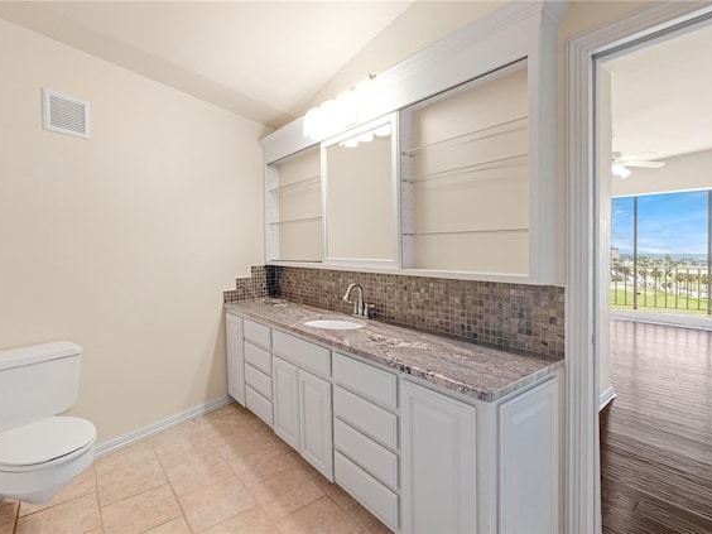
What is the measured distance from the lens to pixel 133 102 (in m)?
2.47

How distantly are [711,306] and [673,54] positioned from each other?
5.05 meters

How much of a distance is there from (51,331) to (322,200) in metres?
1.86

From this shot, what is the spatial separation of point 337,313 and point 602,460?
1.93 metres

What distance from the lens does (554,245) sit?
1.53 metres

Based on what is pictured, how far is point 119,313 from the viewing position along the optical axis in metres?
2.45

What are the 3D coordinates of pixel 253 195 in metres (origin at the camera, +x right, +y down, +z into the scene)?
(-0.91, -0.63, 3.18)

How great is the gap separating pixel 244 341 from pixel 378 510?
1.57 meters

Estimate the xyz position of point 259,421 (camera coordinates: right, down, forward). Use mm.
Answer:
(-748, 1193, 2801)

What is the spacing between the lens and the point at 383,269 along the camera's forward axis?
215 centimetres

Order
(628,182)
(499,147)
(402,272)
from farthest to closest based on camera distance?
(628,182)
(402,272)
(499,147)

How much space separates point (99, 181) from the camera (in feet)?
7.64

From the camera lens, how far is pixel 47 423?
190 centimetres

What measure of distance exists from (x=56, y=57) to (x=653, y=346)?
21.5ft

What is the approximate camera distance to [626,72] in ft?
9.05

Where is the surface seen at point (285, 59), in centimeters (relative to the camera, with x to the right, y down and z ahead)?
(-48, -141, 246)

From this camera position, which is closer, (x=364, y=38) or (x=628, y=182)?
(x=364, y=38)

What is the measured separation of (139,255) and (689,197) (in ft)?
25.0

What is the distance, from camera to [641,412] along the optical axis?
285 centimetres

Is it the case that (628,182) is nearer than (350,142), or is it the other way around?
(350,142)

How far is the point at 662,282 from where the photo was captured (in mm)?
6184

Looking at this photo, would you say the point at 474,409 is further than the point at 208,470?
No

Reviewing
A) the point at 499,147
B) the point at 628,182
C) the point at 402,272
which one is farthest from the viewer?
the point at 628,182
